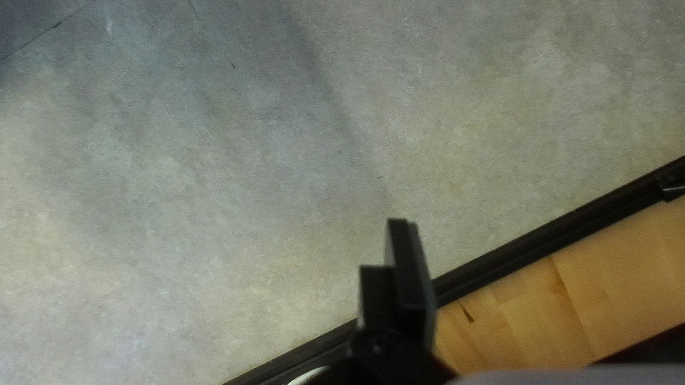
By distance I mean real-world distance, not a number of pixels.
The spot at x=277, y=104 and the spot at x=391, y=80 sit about 8.1 cm from each other.
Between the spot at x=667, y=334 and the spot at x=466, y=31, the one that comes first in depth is the spot at x=466, y=31.
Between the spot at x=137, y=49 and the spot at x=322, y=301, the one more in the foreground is the spot at x=137, y=49.
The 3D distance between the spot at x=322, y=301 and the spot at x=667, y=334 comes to 29.6 cm.
